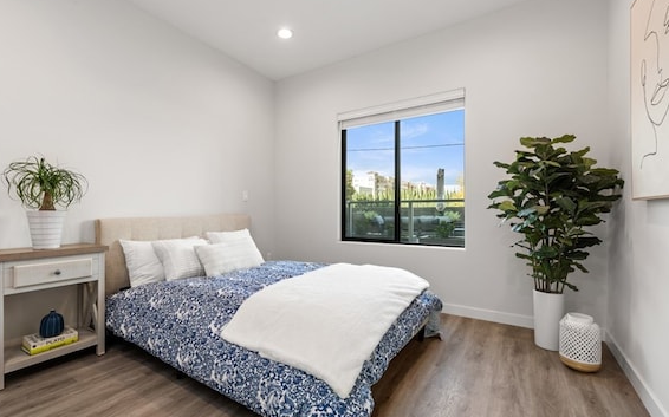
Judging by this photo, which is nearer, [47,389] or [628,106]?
[47,389]

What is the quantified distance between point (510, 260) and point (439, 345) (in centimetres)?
107

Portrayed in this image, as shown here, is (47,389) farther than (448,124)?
No

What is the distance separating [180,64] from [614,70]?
148 inches

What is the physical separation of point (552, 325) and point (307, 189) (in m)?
2.86

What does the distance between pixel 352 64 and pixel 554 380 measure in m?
3.54

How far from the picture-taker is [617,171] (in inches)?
87.1

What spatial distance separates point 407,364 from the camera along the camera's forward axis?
2.14 metres

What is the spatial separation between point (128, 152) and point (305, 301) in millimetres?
2174

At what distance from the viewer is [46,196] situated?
77.7 inches

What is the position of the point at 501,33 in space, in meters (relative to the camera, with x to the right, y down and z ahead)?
(1.54, -1.61, 3.00)

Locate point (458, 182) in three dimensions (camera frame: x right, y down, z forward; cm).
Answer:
(129, -27, 335)

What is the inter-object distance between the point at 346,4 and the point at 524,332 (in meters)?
3.28

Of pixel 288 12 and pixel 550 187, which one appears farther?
pixel 288 12

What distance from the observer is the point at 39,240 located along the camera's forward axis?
6.40 ft

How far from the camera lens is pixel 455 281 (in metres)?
3.17

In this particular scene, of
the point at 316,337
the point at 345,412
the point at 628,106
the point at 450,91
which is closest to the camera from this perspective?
the point at 345,412

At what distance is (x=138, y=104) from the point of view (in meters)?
2.79

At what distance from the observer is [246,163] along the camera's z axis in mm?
3924

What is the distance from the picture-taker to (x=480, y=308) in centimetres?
303

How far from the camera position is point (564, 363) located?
7.00 ft

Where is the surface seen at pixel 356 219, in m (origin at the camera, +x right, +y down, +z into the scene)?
(0.27, 0.14, 3.98)

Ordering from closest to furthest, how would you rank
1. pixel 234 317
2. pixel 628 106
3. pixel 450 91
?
pixel 234 317 → pixel 628 106 → pixel 450 91
